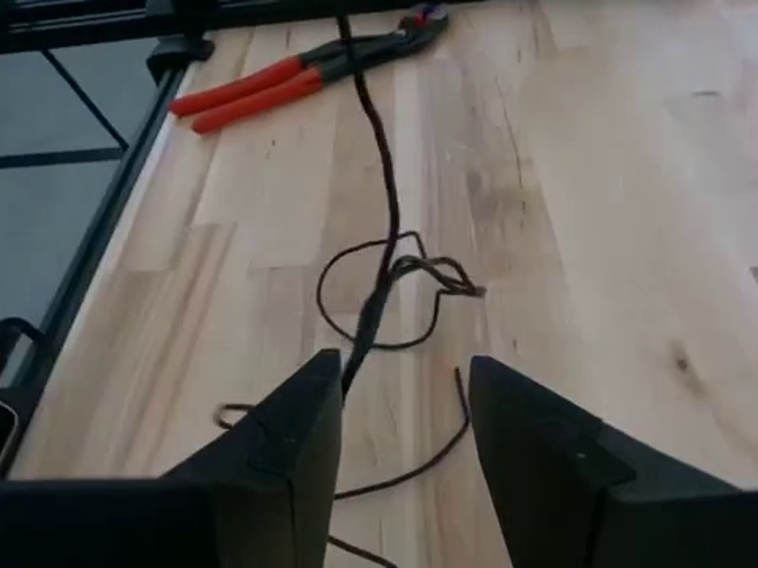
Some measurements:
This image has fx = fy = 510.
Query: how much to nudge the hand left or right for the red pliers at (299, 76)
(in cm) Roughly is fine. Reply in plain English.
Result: The lateral shift required before the jaws line up with the red pliers at (299, 76) is 6cm to the left.
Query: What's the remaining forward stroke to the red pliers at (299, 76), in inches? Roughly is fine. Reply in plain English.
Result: Only counting the approach direction, the red pliers at (299, 76) is forward of the fingertip plane by 13in.
